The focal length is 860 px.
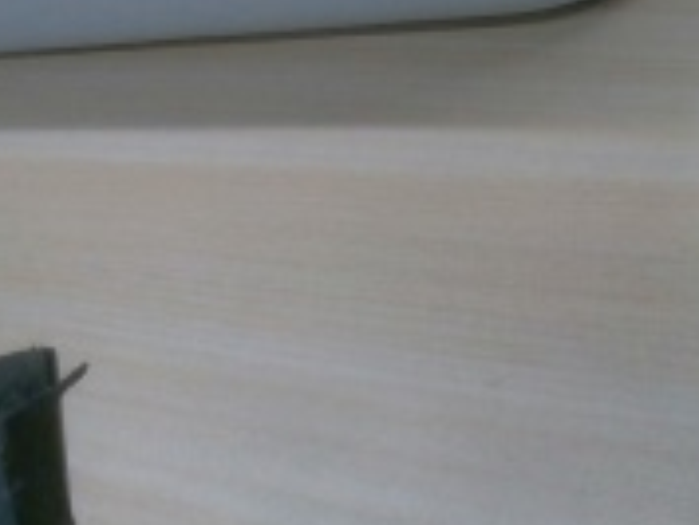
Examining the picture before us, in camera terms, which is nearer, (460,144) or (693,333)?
(693,333)

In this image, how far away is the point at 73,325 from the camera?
0.196 metres

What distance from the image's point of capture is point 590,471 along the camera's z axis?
0.457 ft

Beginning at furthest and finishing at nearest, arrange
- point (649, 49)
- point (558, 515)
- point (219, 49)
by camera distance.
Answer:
1. point (219, 49)
2. point (649, 49)
3. point (558, 515)

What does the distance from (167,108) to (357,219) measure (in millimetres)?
75

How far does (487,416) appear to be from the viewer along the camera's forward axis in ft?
0.494

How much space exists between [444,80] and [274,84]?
4.6 centimetres

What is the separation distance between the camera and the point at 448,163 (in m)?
0.189

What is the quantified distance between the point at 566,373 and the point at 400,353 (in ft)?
0.102

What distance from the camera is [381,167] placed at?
19.5cm

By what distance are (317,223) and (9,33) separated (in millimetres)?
139

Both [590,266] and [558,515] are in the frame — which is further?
[590,266]

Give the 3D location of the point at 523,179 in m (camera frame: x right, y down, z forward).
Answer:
(0.035, -0.017, 0.180)

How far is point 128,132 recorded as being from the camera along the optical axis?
233mm

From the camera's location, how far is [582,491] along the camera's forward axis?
0.452 ft

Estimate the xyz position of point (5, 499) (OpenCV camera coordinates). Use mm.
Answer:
(-31, 21, 74)

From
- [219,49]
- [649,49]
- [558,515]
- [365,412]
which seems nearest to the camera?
[558,515]

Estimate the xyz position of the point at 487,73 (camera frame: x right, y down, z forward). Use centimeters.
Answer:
(3.1, -4.3, 20.2)

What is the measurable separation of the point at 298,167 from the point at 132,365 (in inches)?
2.36

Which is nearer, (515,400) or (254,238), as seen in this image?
(515,400)

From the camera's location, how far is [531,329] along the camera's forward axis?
159 millimetres

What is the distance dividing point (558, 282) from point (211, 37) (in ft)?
0.431

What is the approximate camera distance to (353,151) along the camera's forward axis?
0.201 m
